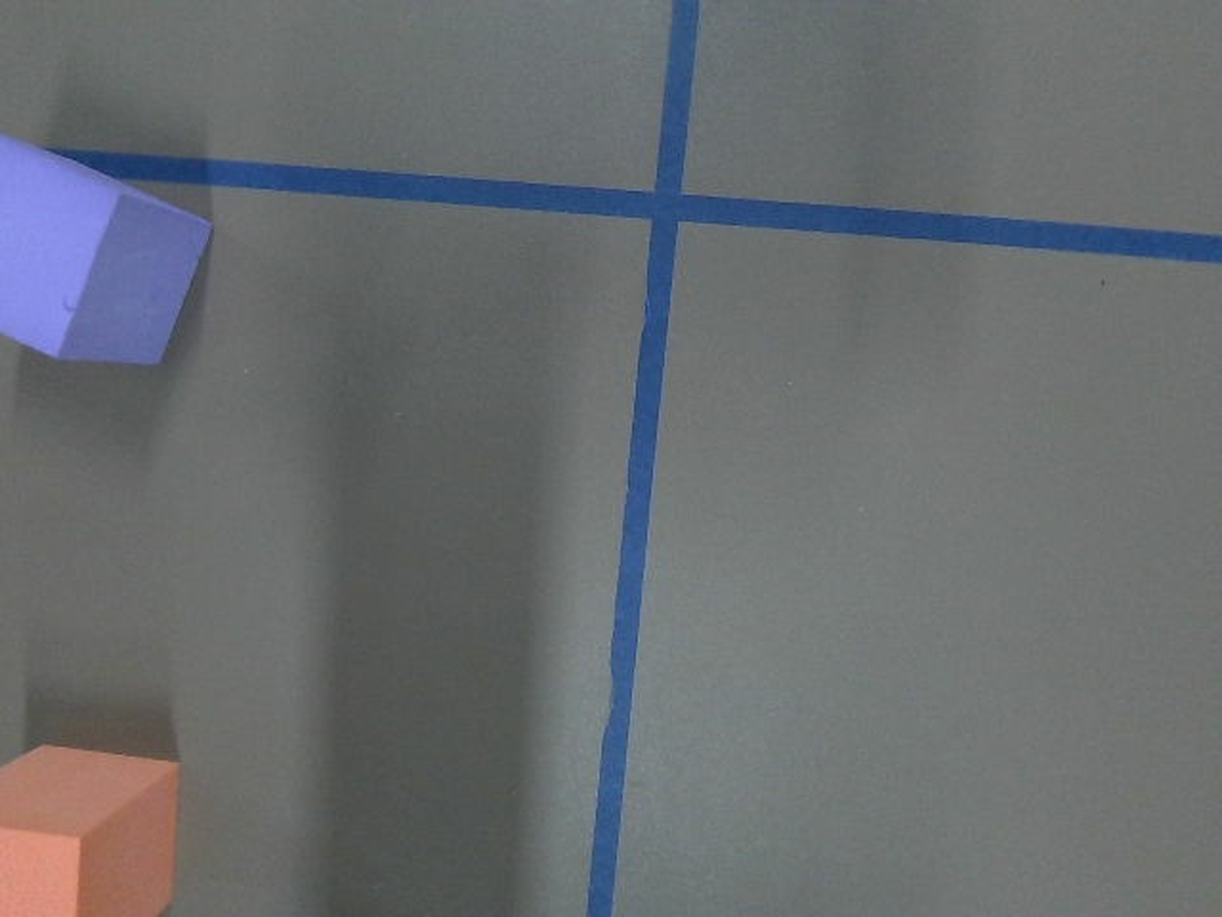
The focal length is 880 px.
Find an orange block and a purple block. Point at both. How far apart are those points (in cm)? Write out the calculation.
Orange block: at (84, 831), depth ~ 30.7 cm
Purple block: at (96, 251), depth ~ 29.0 cm
Offset in the image plane ~ 20.0 cm
Depth offset = 30.7 - 29.0 = 1.7 cm
Straight-line distance = sqrt(offset in the image plane**2 + depth offset**2) = sqrt(20.0**2 + 1.7**2) = 20.1 cm
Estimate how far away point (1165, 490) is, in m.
0.332
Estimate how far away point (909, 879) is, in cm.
34.8
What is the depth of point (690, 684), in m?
0.348
